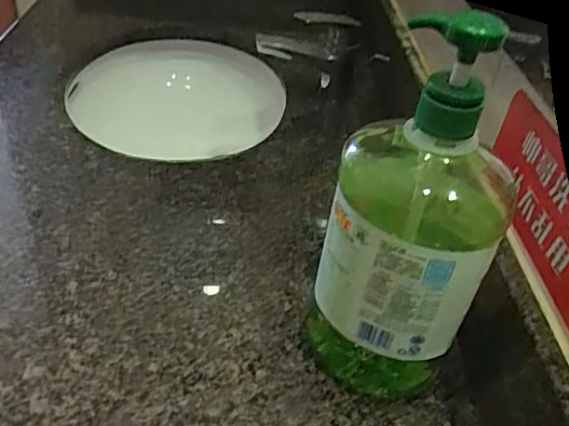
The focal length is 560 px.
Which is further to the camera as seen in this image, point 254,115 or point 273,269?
point 254,115

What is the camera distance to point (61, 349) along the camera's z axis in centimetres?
43.6

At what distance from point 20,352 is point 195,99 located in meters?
0.610

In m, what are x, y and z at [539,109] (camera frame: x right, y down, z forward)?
(0.185, -0.075, 0.414)

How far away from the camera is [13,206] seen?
22.10 inches

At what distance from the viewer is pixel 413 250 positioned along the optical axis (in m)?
0.341

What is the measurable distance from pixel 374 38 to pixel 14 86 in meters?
0.505

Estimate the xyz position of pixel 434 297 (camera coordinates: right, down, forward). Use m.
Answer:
(0.096, 0.054, 0.361)

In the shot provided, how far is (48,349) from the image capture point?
1.427 ft

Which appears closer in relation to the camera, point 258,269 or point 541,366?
point 541,366

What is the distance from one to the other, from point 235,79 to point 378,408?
0.672 metres

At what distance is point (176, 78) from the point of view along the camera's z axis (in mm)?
976

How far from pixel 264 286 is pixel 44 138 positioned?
0.342m

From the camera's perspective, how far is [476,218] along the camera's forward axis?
335 mm

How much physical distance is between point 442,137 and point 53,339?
0.333 m

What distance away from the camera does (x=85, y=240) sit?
0.541 m

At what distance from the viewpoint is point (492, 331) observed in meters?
0.432

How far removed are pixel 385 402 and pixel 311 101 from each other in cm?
50.9

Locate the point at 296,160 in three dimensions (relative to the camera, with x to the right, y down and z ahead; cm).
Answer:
(1.5, -6.5, 69.0)

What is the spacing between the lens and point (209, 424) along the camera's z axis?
0.403 m

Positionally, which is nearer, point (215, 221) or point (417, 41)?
point (215, 221)

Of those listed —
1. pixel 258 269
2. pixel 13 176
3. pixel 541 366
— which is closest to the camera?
pixel 541 366

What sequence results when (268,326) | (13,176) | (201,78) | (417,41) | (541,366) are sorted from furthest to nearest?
(201,78) → (417,41) → (13,176) → (268,326) → (541,366)
